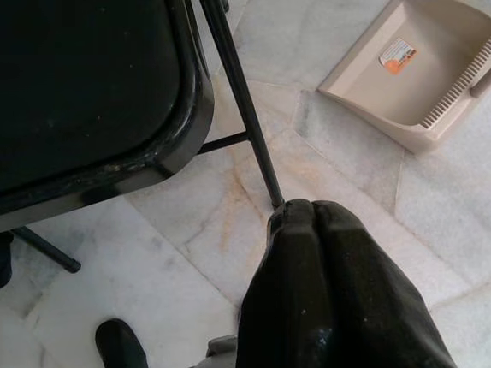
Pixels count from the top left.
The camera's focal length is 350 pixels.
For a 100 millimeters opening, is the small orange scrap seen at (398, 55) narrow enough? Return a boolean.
true
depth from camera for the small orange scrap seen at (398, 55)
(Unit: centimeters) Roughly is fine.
64 centimeters
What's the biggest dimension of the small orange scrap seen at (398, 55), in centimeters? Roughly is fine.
6 centimeters
